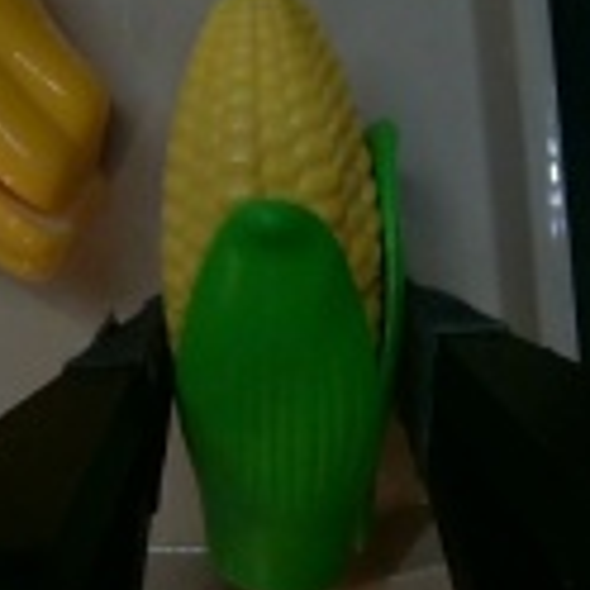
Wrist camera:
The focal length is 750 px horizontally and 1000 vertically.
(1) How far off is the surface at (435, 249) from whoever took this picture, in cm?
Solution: 16.1 cm.
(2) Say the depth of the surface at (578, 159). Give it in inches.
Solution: 6.2 in.
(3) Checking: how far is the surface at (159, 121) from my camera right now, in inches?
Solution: 6.5 in.
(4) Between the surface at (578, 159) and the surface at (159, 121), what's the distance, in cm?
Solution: 8.9 cm.
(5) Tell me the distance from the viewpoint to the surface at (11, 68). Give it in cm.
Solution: 13.4 cm.
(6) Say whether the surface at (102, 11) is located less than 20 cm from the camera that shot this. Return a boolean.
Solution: True
